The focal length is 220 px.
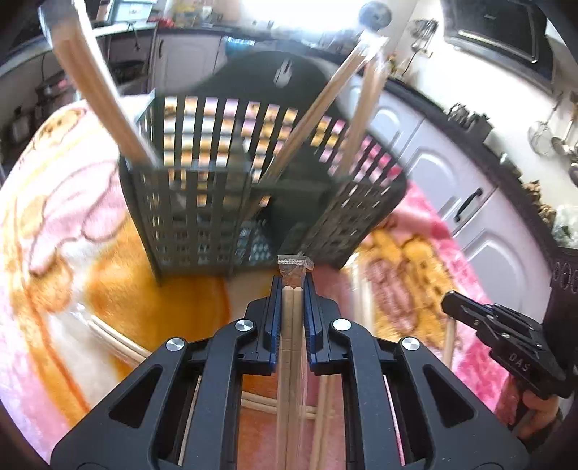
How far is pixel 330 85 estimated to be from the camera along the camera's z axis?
13.6cm

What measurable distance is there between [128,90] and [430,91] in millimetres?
1904

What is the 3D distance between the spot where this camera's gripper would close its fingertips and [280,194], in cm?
5.6

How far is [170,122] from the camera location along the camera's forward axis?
0.126 meters

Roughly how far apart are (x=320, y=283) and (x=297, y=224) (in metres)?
0.076

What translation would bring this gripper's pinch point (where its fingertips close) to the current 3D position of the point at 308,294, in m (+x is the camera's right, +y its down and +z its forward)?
(0.009, -0.005, -0.031)

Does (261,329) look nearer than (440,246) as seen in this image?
Yes

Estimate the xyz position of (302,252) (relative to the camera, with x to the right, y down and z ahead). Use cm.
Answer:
(1.2, 1.8, 18.3)

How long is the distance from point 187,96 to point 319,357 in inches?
6.39

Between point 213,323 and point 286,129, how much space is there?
15.7 cm

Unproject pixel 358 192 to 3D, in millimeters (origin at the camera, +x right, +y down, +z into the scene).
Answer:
(45, -24, 138)

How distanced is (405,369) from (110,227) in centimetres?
23.6

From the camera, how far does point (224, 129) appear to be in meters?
0.147

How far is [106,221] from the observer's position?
6.40 inches

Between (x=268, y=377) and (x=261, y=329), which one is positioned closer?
(x=261, y=329)

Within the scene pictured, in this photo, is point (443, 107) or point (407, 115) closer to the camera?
point (407, 115)

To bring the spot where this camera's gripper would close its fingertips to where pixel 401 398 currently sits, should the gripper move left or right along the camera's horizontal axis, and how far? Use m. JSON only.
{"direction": "right", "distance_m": 0.037}

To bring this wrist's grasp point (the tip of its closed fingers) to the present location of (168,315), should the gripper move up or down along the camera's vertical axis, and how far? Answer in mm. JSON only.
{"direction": "down", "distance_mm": 27}

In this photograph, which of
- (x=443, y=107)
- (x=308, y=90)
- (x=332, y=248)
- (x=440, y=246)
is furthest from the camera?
(x=443, y=107)

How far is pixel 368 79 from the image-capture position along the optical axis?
14.7 cm

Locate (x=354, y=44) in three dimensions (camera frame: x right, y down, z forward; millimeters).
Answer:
(546, -1535, 1295)

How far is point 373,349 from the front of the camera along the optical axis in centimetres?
6.4

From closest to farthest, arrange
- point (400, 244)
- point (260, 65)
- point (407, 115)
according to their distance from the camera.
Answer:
point (260, 65) → point (400, 244) → point (407, 115)

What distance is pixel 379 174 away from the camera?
0.165 meters

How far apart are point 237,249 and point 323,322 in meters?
0.088

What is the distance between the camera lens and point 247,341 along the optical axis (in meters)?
0.073

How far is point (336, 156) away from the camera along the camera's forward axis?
187 millimetres
